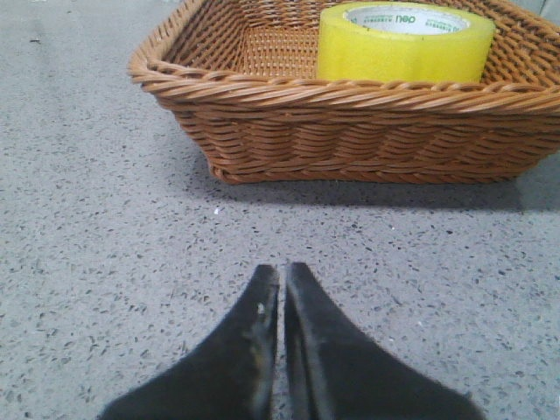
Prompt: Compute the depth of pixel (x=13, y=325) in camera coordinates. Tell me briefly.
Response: The distance from the camera to pixel (x=13, y=325) is 0.161 m.

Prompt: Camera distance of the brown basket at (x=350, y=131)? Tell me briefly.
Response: From the lens, the brown basket at (x=350, y=131) is about 0.206 m away.

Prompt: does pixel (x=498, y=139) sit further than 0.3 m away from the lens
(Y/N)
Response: N

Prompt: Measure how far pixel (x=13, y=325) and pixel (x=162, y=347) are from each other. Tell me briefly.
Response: The vector from pixel (x=13, y=325) to pixel (x=162, y=347) has a length of 0.057 m.

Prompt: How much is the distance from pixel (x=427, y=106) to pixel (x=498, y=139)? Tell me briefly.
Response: distance from pixel (x=427, y=106) to pixel (x=498, y=139) is roughly 0.051 m

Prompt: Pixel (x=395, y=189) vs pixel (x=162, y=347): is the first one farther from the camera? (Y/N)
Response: Y

